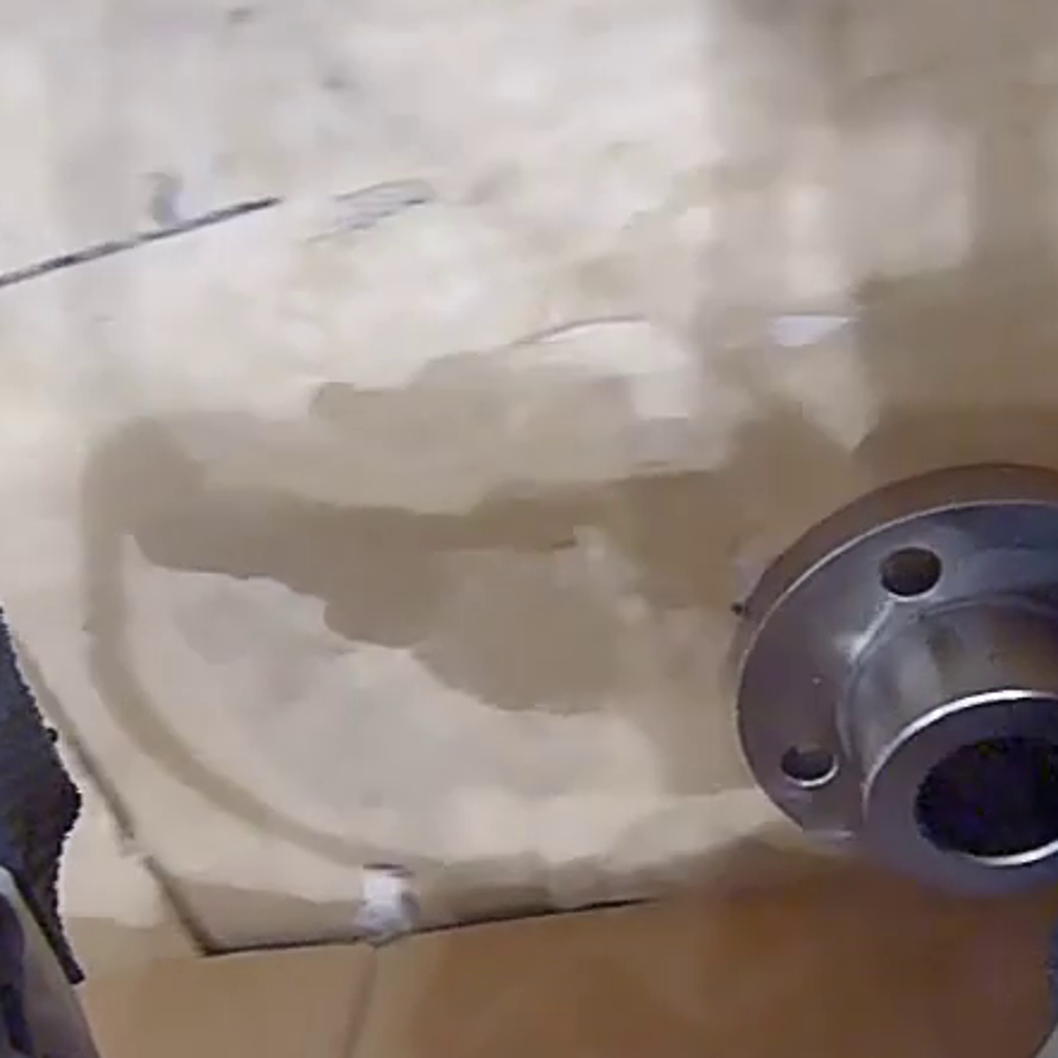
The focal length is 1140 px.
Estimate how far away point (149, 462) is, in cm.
13.6
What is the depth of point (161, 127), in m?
0.115
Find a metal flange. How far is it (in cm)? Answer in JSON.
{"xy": [951, 708], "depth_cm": 11.8}
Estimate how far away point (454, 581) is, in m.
0.140
